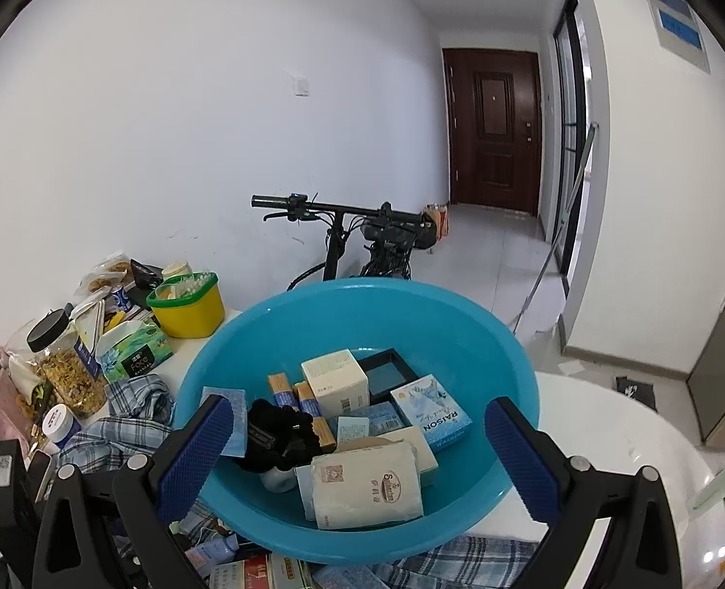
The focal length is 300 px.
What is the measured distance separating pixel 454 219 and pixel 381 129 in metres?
1.872

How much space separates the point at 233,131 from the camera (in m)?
0.837

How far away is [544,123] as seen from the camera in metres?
2.692

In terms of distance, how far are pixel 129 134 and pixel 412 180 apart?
7.486ft

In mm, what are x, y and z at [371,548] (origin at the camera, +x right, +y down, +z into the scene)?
(6, 148, 129)

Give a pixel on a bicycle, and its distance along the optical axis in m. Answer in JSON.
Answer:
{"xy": [336, 244], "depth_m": 0.866}

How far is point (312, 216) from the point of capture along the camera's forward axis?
772mm

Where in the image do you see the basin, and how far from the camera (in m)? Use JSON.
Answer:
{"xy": [358, 298], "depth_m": 0.409}

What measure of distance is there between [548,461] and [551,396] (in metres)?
0.336

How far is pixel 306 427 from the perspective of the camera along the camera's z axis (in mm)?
239

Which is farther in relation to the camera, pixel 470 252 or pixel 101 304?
pixel 470 252

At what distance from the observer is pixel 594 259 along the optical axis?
1050 mm

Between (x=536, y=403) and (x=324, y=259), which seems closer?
(x=536, y=403)

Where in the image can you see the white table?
(625, 448)

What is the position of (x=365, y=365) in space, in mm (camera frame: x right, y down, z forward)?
(4, 93, 384)

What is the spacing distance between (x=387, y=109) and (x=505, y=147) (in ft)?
7.137

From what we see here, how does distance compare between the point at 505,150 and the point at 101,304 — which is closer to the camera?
the point at 101,304

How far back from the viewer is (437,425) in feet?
0.920

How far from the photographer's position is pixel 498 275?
2167 millimetres

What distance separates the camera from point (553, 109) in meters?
2.092
